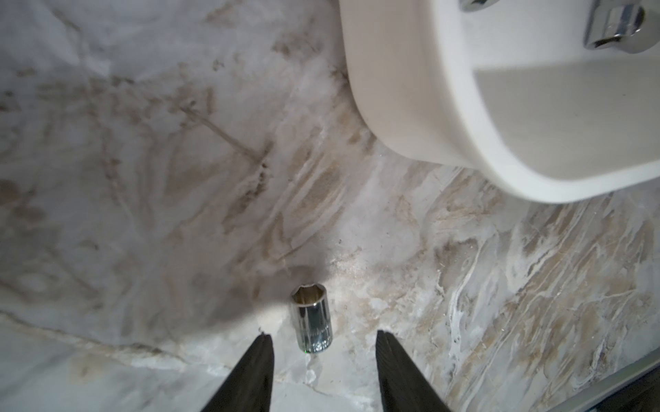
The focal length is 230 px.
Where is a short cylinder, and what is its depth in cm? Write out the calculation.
Location: (311, 313)
Endpoints: (292, 322), (330, 316)
Size in pixels = √((330 - 292)² + (322 - 316)²) = 38 px
True size ≈ 1.8 cm
Depth = focal length · true size / size in pixels = 230 · 1.8 / 38 = 10.9 cm
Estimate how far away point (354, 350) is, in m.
0.14
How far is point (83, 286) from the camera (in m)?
0.09
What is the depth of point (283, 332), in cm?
11.8
